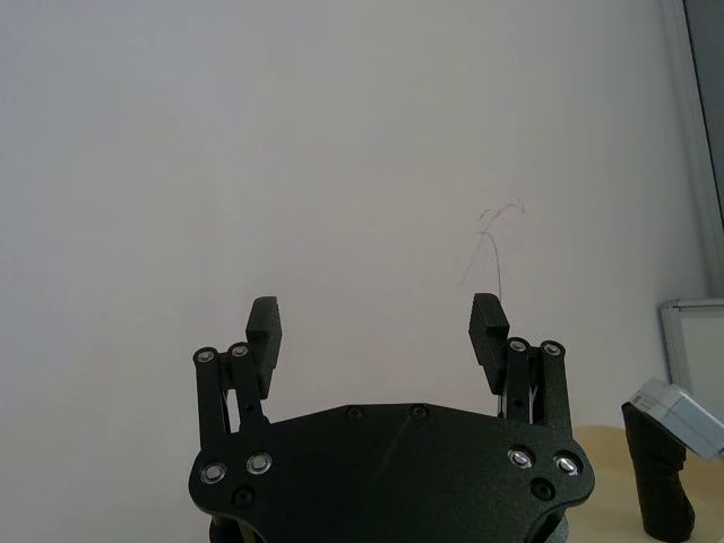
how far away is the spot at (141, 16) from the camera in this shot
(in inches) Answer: 15.4 inches
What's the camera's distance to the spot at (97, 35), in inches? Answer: 14.6 inches
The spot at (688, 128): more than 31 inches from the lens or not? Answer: yes
